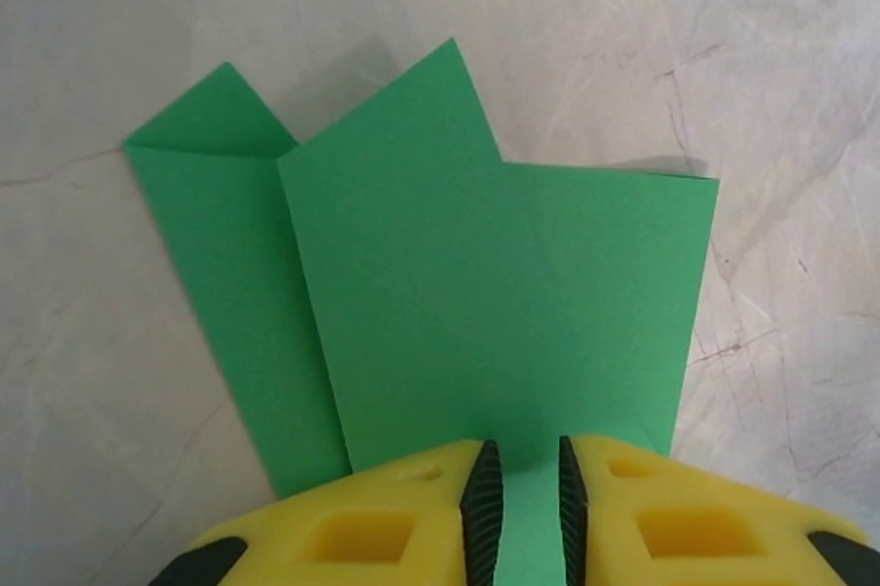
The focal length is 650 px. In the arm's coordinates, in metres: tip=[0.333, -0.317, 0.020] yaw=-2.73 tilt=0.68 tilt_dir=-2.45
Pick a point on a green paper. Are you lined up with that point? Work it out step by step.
Green paper: pixel (217, 203)
Where the gripper would land, going straight down: (513, 459)
Error right in the picture ≈ -0.035 m
Error up in the picture ≈ 0.043 m
Picture right, in the arm's axes = (cos(yaw), sin(yaw)) = (cos(-2.73), sin(-2.73)) = (-0.916, -0.400)
Picture up, in the arm's axes = (-sin(yaw), cos(yaw)) = (0.400, -0.916)
Move = error right × picture right + error up × picture up = -0.035 × (-0.916, -0.400) + 0.043 × (0.400, -0.916) = (0.049, -0.025) m
New position = tip + move = (0.333, -0.317) + (0.049, -0.025) = (0.382, -0.342) m
Distance to move = √(0.049² + (-0.025)²) = 0.055 m
Lined up (within 0.02 m)? 0.055 ≥ 0.02, so no
